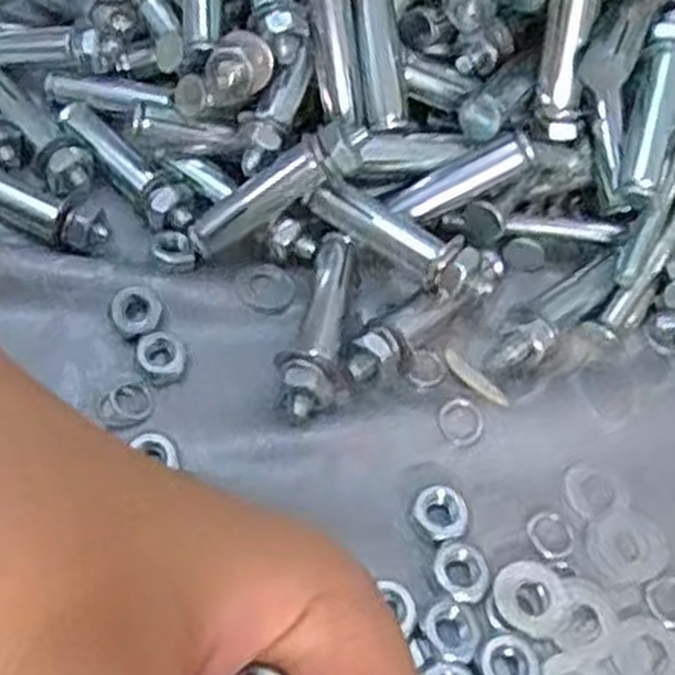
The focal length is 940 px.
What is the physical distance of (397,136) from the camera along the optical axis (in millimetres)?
263

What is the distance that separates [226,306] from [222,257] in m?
0.015

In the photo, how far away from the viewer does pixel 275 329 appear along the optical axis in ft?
0.817

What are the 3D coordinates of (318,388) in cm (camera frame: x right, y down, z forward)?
(-0.5, 1.2, 23.6)

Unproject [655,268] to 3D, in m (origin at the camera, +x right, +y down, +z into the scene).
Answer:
(0.085, -0.019, 0.265)

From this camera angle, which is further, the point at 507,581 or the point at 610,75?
the point at 610,75

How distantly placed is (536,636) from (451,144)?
12.6 cm

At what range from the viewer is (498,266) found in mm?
267

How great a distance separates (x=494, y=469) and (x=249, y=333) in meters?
0.070

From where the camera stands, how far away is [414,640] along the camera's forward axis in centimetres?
21.5

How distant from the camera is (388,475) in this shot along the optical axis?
0.236 m

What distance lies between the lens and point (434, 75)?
274 millimetres

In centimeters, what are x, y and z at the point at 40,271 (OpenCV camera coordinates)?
(-8.0, -1.8, 24.7)

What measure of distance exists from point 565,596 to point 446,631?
0.098 feet

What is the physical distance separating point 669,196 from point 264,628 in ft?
0.591

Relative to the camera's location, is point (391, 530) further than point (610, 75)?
No

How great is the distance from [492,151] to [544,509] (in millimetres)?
93

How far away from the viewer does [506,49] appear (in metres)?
0.271

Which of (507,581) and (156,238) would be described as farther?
(156,238)

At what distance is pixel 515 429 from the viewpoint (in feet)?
0.808

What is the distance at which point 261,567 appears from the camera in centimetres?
14.2
